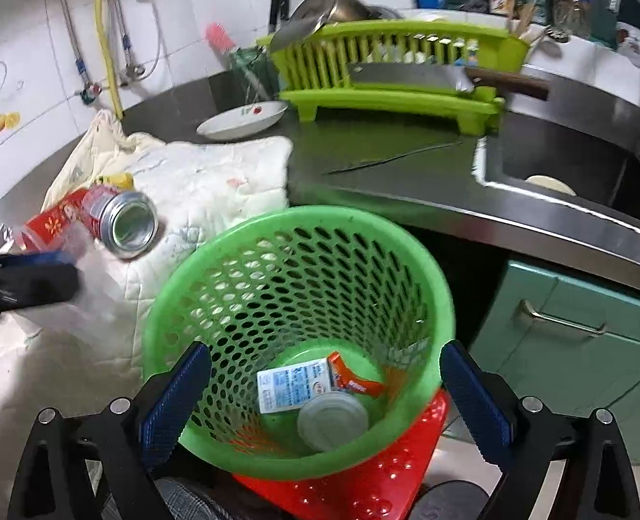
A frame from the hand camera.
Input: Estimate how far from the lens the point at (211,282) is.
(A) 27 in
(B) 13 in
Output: (B)
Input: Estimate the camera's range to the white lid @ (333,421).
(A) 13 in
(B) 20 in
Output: (A)
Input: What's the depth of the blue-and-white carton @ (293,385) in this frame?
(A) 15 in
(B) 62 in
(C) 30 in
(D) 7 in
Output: (A)
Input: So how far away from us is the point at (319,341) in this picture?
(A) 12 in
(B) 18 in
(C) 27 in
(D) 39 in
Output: (B)
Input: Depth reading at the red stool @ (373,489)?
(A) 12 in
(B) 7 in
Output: (A)
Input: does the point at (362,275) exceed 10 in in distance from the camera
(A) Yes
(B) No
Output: (A)
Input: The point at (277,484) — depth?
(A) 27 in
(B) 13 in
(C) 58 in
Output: (B)
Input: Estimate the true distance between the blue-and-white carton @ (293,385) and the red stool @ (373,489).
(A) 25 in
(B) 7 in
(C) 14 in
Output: (B)
